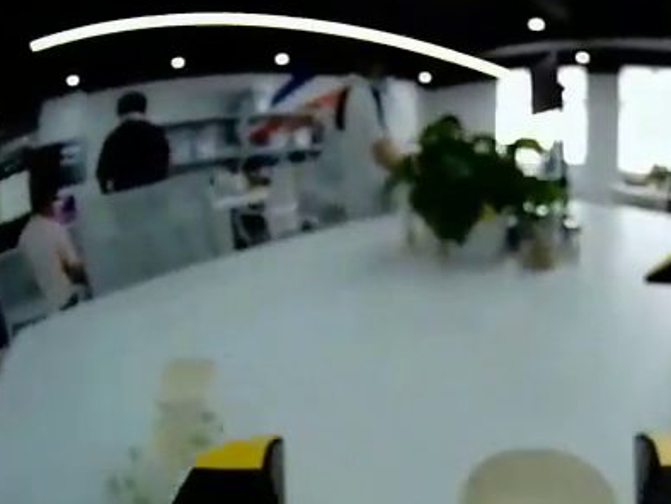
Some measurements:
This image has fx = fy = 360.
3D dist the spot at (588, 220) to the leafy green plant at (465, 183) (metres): 0.82
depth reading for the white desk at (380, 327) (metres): 0.51
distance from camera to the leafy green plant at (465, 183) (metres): 0.64
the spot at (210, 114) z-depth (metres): 4.69
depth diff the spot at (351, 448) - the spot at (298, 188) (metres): -2.40
